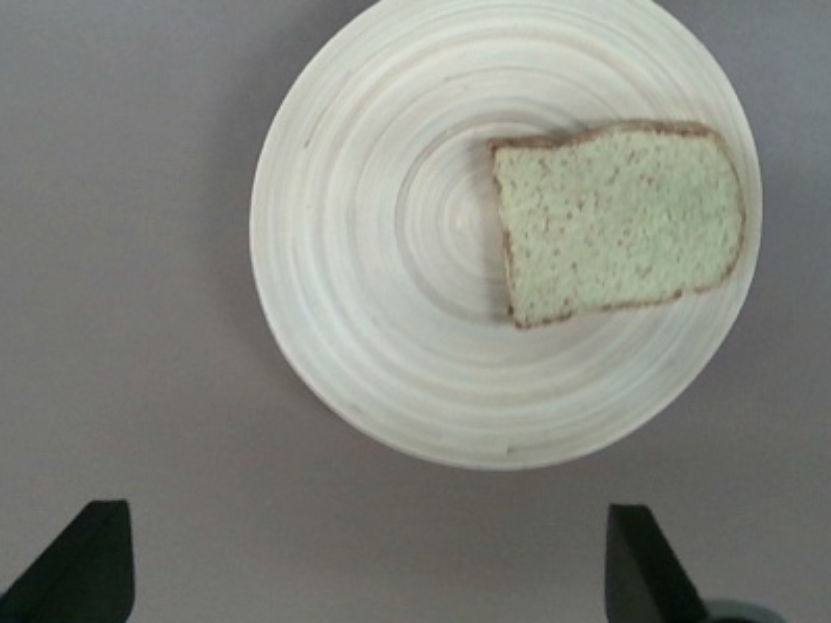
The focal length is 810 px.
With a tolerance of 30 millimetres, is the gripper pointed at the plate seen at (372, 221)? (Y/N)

N.

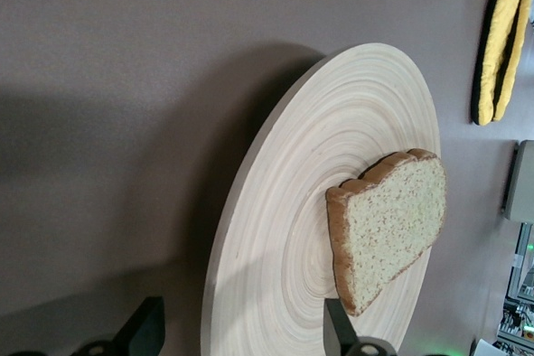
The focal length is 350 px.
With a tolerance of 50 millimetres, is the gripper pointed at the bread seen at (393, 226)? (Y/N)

N.

